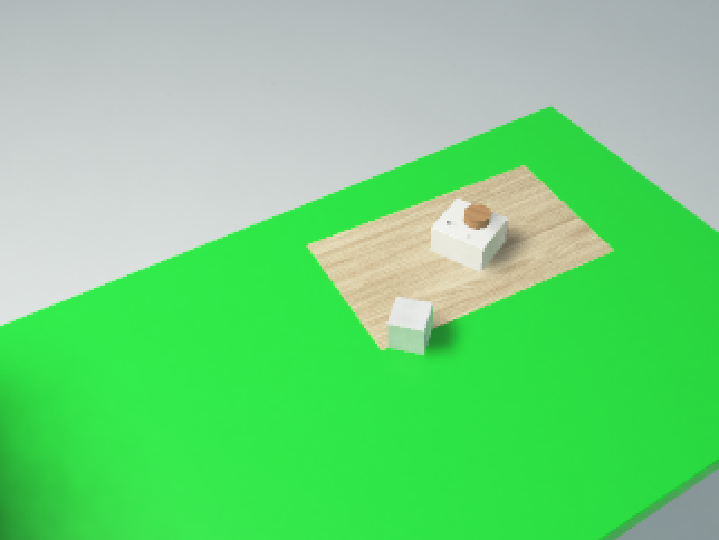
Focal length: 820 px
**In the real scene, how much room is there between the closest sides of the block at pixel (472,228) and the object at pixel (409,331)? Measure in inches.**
~5 inches

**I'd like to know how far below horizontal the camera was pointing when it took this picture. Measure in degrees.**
~45 degrees

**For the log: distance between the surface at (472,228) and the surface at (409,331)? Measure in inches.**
~8 inches

